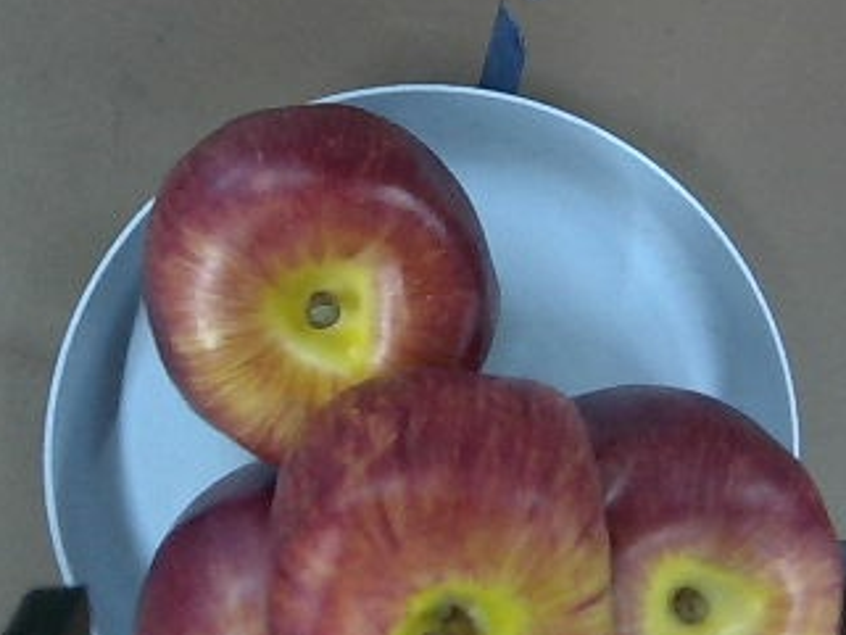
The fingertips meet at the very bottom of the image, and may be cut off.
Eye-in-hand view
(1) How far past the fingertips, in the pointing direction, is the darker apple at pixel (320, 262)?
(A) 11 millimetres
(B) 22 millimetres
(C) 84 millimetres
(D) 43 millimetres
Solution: C
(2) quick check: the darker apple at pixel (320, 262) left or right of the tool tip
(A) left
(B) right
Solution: A
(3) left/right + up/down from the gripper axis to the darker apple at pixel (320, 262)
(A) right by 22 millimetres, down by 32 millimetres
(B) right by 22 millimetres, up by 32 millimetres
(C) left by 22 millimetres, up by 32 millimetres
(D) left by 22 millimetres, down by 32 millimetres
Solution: C
